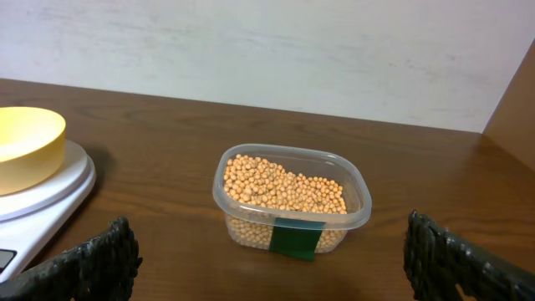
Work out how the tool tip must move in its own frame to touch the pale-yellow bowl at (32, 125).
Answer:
Shift 27.4 centimetres left, 3.5 centimetres down and 22.3 centimetres forward.
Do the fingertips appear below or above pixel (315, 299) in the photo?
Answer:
In the photo, the fingertips are above pixel (315, 299).
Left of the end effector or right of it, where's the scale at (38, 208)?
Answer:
My answer: left.
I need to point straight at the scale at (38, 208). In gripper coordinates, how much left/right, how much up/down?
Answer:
The in-plane displacement from the gripper axis to the scale at (38, 208) amounts to 22.7 centimetres left and 9.4 centimetres down.
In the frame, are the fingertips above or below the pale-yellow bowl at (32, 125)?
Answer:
In the frame, the fingertips are below the pale-yellow bowl at (32, 125).
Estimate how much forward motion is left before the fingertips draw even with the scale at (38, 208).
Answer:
14.5 centimetres from the fingertips.
